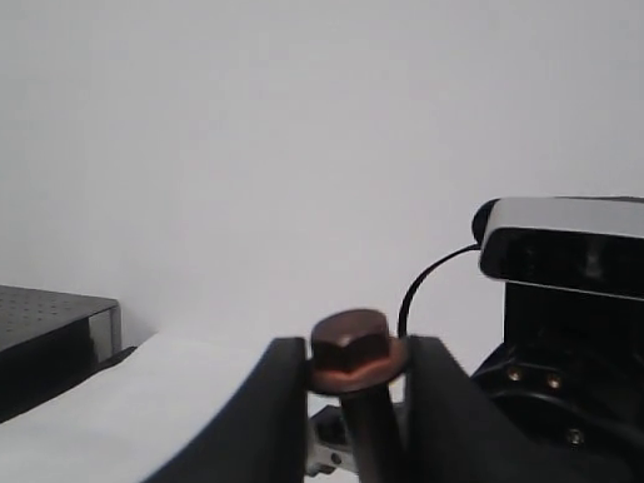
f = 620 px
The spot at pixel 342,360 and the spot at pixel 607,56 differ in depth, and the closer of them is the spot at pixel 342,360.
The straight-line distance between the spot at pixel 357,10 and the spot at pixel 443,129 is 174 mm.
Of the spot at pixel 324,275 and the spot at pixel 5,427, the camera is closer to the spot at pixel 5,427.
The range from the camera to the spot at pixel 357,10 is 721 mm.
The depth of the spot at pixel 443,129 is 716 mm.
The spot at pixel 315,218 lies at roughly 790 mm from the camera.
